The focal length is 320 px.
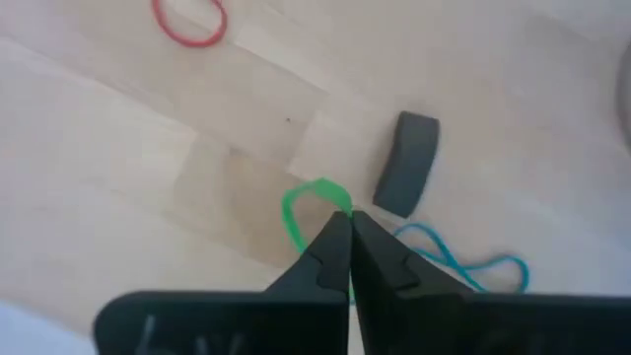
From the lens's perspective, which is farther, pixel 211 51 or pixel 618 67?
pixel 618 67

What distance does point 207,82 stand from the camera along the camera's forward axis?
0.164m

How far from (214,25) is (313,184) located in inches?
3.82

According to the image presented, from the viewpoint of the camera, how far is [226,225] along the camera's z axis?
16.7cm

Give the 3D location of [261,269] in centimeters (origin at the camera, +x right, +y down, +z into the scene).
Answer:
(-2.8, 4.9, 16.9)

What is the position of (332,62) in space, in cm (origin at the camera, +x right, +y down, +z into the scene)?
(1.0, -6.0, 17.0)

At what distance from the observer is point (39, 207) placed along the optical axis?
0.158 metres

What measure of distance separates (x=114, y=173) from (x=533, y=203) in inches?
9.01

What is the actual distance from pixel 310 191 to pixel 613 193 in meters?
0.179

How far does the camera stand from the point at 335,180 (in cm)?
17.1

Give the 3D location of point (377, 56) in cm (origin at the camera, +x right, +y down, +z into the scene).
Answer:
(3.4, -6.4, 17.2)

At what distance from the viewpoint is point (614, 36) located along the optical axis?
18.3 centimetres

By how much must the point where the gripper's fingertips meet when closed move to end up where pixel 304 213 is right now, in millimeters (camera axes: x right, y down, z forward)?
(-16, 1, 61)

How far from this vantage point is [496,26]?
0.581 feet

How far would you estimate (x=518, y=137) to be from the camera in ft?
0.590

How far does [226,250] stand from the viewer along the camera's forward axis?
0.547 ft

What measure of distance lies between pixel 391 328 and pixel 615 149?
0.209 metres

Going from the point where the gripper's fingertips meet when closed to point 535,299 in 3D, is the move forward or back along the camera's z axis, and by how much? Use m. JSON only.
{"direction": "back", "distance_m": 0.075}

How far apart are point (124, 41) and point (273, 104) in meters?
0.081

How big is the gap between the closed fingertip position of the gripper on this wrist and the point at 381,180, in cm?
6.5

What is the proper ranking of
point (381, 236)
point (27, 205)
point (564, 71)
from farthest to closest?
point (564, 71), point (27, 205), point (381, 236)

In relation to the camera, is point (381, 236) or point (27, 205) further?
point (27, 205)

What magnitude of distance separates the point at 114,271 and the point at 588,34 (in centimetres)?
29.1

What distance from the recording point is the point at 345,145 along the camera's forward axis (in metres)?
0.171

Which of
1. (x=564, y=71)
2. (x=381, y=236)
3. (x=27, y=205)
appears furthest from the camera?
(x=564, y=71)

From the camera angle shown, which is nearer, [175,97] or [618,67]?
[175,97]

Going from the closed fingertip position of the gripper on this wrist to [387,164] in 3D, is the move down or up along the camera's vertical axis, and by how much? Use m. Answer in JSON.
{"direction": "up", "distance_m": 0.025}
